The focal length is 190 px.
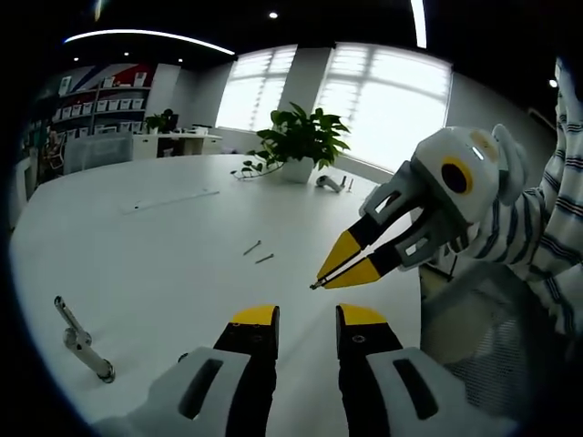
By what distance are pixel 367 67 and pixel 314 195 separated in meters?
2.43

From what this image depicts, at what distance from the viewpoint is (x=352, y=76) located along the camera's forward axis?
201.7 centimetres

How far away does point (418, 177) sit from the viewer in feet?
0.47

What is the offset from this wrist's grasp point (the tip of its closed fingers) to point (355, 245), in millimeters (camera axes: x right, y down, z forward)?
(37, -40, 35)

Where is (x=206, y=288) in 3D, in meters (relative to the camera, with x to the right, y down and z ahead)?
(-0.126, 0.084, 0.215)

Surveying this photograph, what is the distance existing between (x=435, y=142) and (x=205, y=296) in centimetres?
27.4

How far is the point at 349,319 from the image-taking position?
0.297 feet

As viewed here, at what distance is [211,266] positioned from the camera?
255 mm

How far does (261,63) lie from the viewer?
102.75 inches

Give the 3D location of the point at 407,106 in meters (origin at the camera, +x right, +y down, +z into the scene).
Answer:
(1.277, -1.446, 1.823)

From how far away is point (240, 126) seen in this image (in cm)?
312.0

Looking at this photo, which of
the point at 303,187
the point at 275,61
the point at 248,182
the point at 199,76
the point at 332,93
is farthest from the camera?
the point at 199,76

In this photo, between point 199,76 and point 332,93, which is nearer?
point 332,93

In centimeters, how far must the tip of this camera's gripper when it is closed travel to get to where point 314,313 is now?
12.9

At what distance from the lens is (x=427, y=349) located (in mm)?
203

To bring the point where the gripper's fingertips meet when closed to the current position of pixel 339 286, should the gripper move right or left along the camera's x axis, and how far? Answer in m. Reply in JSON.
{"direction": "right", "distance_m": 0.025}

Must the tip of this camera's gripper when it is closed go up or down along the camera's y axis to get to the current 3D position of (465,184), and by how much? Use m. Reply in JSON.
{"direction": "up", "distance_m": 0.083}

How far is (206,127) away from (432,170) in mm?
3934

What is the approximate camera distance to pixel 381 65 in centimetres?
179.0

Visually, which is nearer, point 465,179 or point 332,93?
point 465,179

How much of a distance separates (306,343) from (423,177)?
204mm

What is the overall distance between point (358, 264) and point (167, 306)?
212 millimetres

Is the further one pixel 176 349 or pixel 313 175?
pixel 313 175

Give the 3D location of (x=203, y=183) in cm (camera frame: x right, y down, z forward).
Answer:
(-32.4, -12.6, 55.3)

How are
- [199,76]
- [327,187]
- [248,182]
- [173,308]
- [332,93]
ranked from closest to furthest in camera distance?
[173,308] < [248,182] < [327,187] < [332,93] < [199,76]

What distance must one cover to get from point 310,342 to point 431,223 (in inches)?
6.84

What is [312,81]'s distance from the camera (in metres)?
2.24
